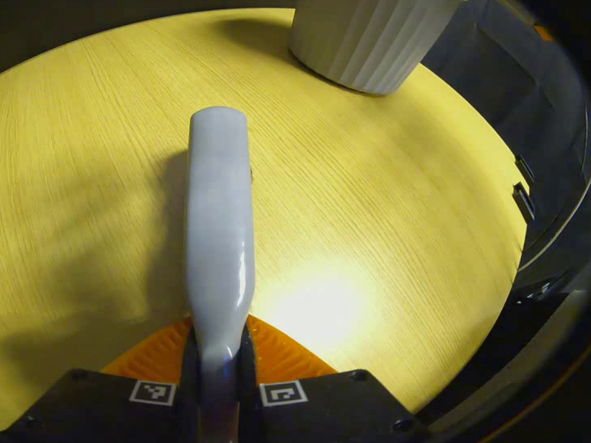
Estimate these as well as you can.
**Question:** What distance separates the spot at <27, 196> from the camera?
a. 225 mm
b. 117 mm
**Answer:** b.

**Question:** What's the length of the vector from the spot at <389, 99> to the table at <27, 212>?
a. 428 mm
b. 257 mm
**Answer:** a.

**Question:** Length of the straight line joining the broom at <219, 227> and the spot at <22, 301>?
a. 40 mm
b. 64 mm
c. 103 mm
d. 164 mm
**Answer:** d.

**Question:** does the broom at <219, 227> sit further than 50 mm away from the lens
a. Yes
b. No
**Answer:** a.

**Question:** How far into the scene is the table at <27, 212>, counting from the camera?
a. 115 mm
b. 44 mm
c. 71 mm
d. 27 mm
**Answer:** a.

